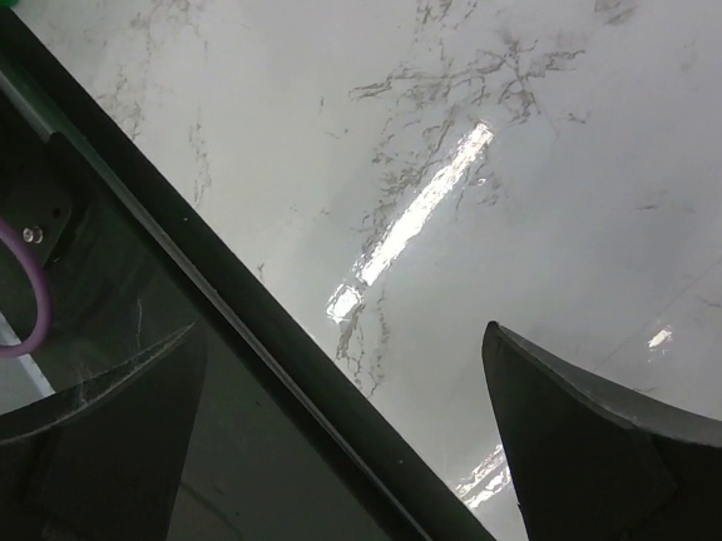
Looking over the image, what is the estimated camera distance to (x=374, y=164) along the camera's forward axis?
199 millimetres

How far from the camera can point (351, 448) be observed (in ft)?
0.703

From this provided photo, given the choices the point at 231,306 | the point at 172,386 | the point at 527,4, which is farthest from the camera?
the point at 231,306

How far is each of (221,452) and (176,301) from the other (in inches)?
3.07

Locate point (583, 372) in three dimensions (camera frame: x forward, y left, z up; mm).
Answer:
(106, -48, -22)

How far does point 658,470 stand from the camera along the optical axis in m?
0.067

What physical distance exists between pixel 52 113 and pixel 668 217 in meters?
0.314

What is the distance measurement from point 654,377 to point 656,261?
0.039 metres

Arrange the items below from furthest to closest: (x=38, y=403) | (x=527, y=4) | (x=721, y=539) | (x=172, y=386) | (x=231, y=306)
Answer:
(x=231, y=306), (x=527, y=4), (x=172, y=386), (x=38, y=403), (x=721, y=539)

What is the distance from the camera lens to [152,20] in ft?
0.797

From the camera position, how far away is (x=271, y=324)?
22.6cm

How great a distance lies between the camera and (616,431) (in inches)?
3.04

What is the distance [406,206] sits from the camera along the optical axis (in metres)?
0.195

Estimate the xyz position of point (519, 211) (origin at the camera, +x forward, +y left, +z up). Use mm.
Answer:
(177, -57, 21)

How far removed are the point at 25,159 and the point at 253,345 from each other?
177 millimetres

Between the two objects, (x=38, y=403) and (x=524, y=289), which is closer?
(x=38, y=403)

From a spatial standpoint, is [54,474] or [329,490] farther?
[329,490]

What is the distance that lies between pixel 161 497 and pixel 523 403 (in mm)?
89

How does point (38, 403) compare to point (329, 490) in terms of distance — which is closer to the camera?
point (38, 403)

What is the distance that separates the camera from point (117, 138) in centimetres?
26.0

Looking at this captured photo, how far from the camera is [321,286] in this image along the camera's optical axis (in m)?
0.213

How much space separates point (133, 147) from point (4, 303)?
14.1 centimetres

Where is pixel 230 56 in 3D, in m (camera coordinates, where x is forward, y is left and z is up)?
(0.225, 0.061, 0.099)
